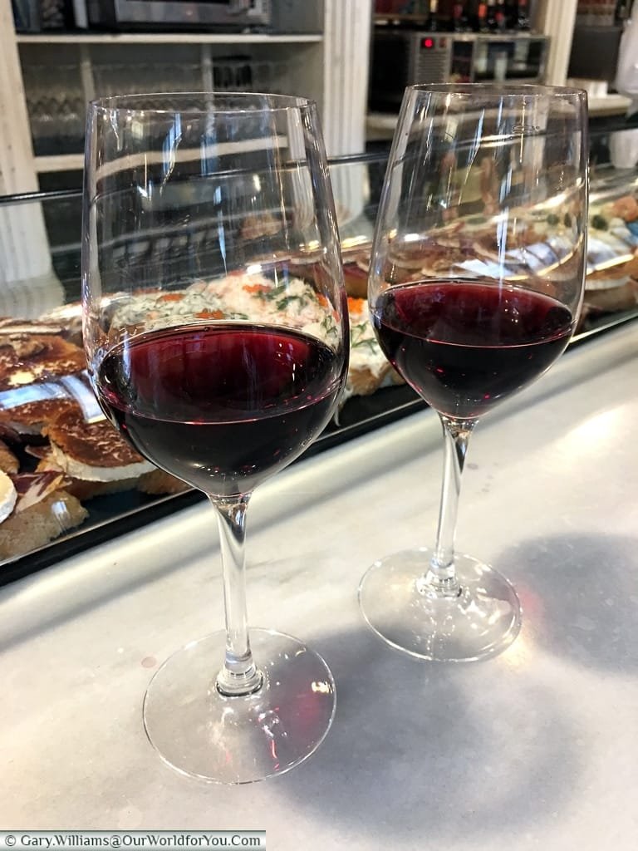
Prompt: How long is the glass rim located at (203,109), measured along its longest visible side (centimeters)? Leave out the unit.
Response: 6.8

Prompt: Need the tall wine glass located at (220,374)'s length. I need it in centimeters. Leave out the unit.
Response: 21.8

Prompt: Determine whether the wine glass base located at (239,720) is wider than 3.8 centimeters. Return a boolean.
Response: True

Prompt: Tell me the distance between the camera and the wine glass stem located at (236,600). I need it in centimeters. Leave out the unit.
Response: 39.1

